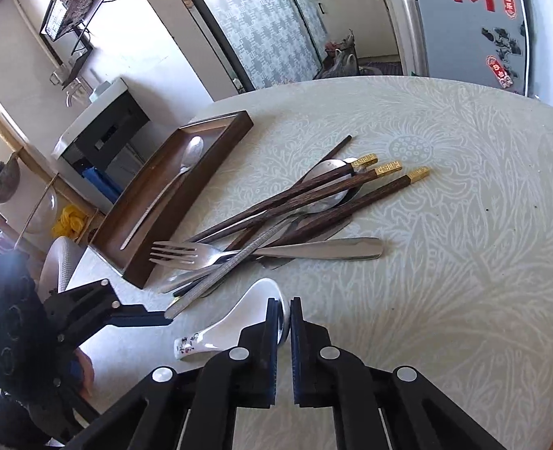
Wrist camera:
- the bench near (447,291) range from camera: 126 millimeters
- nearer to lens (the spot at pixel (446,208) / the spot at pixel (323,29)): the spot at pixel (446,208)
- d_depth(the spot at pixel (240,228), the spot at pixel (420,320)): 95 millimeters
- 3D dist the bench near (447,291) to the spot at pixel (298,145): 217 millimeters
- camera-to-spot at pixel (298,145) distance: 277 millimeters
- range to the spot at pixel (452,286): 126 millimeters
